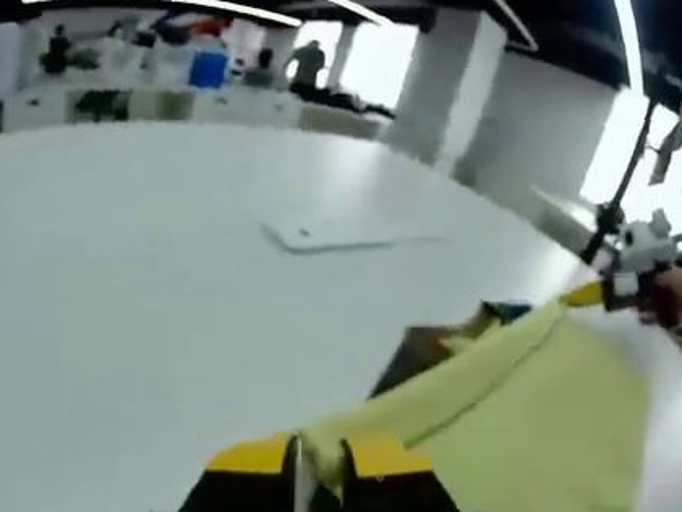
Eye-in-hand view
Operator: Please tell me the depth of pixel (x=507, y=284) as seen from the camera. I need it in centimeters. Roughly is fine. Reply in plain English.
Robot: The distance from the camera to pixel (x=507, y=284) is 41cm.
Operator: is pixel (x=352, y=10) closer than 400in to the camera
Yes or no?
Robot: yes
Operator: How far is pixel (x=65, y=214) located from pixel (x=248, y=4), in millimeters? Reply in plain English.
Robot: Going straight from pixel (x=65, y=214) to pixel (x=248, y=4) covers 6891mm.
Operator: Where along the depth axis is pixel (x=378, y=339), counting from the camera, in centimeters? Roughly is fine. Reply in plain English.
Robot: From where the picture was taken, pixel (x=378, y=339) is about 24cm away.
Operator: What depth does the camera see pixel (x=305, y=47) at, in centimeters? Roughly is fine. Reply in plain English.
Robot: The depth of pixel (x=305, y=47) is 407cm.
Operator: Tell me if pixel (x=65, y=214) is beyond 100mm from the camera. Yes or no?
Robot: yes
